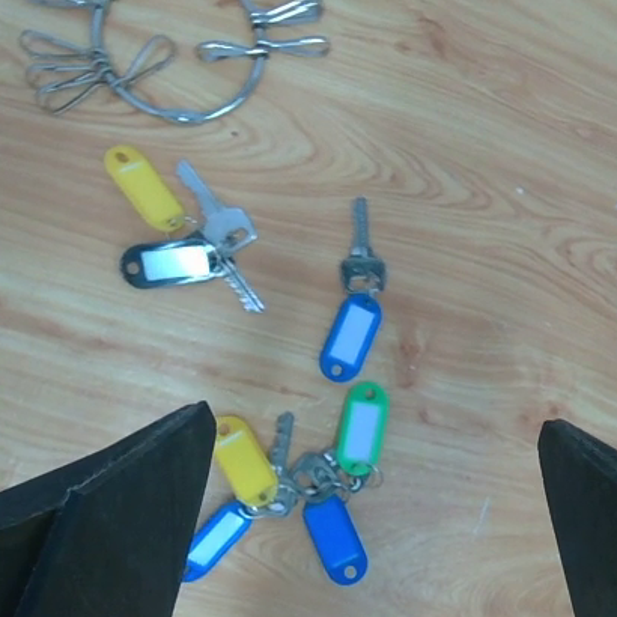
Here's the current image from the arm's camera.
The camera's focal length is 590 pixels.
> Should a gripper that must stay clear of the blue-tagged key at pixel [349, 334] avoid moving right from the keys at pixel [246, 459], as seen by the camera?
yes
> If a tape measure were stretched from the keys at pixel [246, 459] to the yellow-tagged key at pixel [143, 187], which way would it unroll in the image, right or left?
left
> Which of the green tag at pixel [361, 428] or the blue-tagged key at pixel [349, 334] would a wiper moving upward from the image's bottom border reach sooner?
the green tag
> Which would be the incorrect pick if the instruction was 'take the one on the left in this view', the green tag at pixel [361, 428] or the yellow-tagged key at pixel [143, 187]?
the green tag
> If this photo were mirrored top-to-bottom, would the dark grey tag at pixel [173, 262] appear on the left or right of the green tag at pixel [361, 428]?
left
